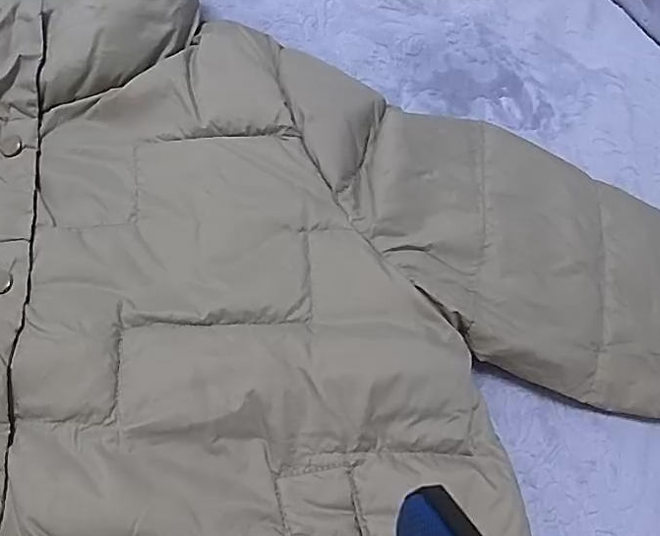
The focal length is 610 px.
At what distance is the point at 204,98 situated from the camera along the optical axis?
0.364 metres

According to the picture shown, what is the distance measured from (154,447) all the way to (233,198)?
14.8 centimetres

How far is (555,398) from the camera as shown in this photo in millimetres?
352

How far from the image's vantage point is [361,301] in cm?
32.1

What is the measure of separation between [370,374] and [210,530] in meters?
0.107

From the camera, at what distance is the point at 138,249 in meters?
0.323

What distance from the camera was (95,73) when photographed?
35.6cm

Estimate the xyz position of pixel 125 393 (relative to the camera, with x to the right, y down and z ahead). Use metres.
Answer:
(-0.099, 0.062, 0.279)

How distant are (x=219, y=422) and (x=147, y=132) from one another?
0.191 metres

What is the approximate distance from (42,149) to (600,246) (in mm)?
374

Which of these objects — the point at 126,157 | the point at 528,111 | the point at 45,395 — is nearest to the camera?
the point at 45,395

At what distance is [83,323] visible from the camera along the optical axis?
29.6 cm

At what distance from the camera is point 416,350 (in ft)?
1.017

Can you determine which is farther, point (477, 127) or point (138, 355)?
point (477, 127)

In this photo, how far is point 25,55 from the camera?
347 mm

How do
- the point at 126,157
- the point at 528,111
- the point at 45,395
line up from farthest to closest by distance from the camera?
the point at 528,111 → the point at 126,157 → the point at 45,395

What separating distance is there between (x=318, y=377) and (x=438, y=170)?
0.506 ft

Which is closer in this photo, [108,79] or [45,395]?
[45,395]

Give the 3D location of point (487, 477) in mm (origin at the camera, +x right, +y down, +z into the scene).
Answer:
(86, 103, 293)

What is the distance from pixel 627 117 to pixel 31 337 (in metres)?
0.491

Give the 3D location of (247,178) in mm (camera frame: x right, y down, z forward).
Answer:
(-47, -52, 348)

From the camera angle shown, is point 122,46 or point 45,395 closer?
point 45,395

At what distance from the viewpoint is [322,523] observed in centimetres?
26.7
